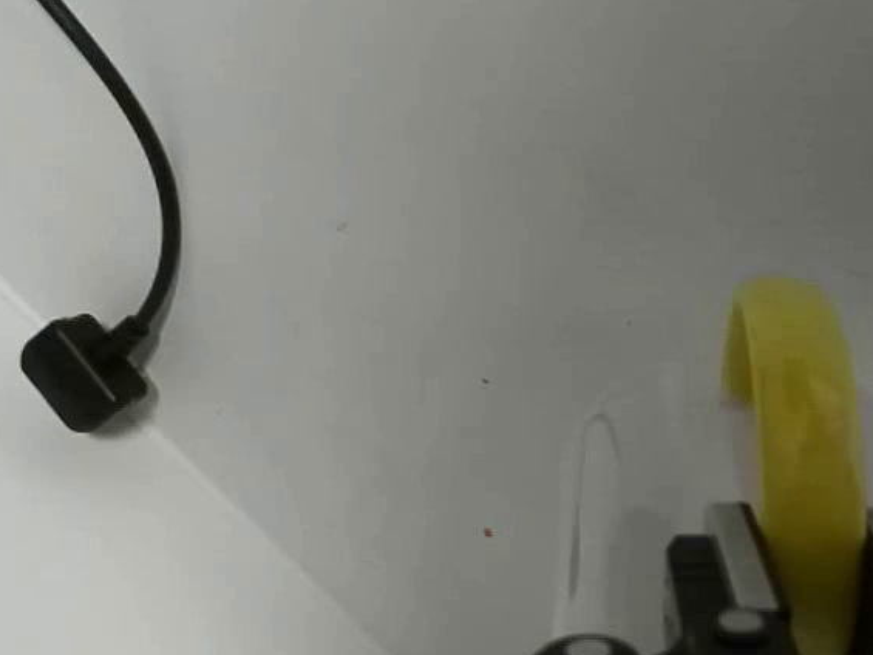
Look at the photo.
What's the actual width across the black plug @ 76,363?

5.8cm

